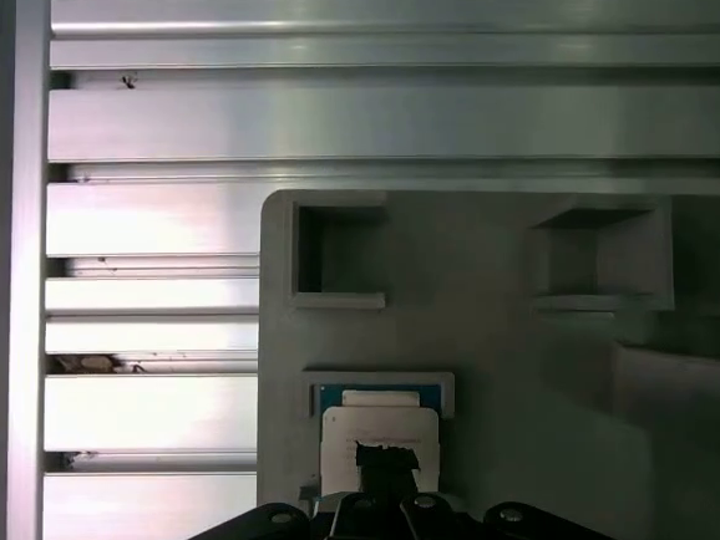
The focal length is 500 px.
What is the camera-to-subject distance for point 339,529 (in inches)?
4.25

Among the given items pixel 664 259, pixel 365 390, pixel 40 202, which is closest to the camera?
pixel 664 259

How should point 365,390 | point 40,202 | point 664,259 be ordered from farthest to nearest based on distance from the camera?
point 40,202 → point 365,390 → point 664,259

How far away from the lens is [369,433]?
0.583 feet

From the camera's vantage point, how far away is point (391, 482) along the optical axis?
0.478ft

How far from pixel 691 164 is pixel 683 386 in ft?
0.339

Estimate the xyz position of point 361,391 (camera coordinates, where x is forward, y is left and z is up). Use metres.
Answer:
(0.182, -0.001, -0.045)

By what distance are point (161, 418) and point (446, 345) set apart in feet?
0.392

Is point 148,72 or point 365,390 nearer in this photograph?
point 365,390

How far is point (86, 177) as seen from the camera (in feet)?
0.677

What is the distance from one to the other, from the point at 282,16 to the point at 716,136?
0.190 meters

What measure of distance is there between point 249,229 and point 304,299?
5.9 cm

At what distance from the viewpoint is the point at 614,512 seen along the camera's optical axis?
0.631ft

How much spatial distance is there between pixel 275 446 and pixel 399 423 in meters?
0.050

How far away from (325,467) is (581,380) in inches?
4.15

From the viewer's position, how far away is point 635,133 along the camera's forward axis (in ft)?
0.683

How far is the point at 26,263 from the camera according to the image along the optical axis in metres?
0.201

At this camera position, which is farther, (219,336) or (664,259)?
(219,336)

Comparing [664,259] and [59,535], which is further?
[59,535]

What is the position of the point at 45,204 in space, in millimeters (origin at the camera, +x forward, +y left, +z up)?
(205, 132, 28)

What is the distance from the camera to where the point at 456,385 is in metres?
0.194

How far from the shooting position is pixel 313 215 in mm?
176

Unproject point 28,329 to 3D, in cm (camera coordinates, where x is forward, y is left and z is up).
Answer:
(19.9, 13.7, -2.4)
